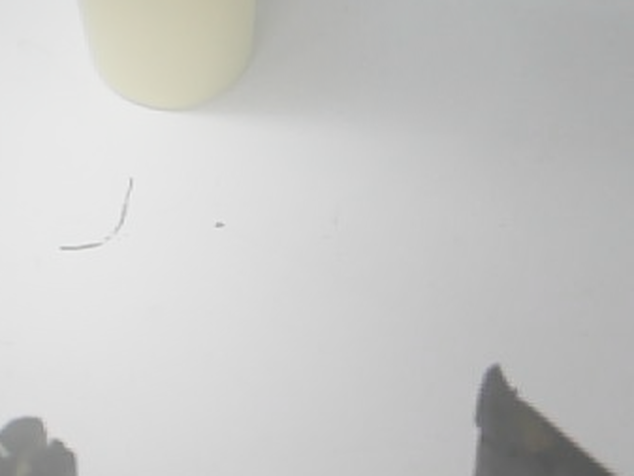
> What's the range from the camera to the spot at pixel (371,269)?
I'd say 329 mm.
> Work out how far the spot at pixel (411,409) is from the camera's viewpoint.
It's about 312 mm away.
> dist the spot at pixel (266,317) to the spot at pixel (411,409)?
It comes to 57 mm.
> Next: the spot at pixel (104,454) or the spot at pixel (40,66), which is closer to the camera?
The spot at pixel (104,454) is closer.
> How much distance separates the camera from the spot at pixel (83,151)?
It's about 336 mm away.
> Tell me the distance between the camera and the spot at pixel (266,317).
319 mm.
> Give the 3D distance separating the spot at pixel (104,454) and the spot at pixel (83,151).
~110 mm
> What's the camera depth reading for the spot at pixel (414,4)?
About 374 mm.
